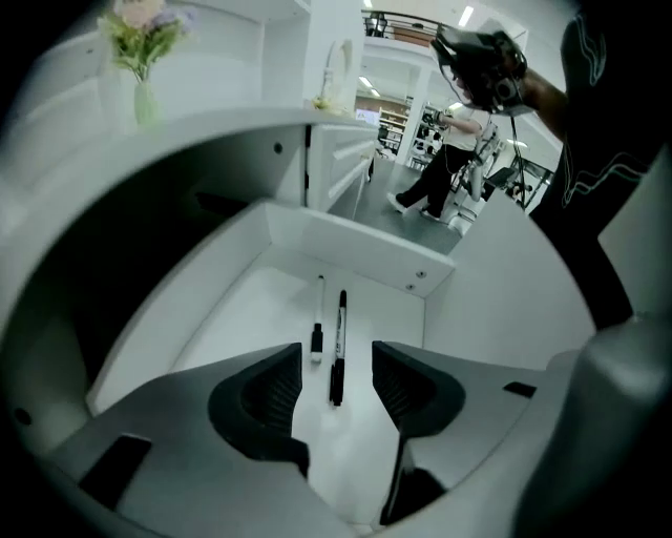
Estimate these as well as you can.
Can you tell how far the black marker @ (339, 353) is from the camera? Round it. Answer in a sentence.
The z-distance from the camera to the black marker @ (339, 353) is 18 cm.

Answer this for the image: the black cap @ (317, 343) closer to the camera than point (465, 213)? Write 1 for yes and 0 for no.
1

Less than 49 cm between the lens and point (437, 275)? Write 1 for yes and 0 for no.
1

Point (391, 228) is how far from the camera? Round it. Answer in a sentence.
Point (391, 228) has a depth from the camera of 153 cm.

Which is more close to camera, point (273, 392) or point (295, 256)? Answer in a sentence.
Of point (273, 392) and point (295, 256), the lower depth value goes to point (273, 392).

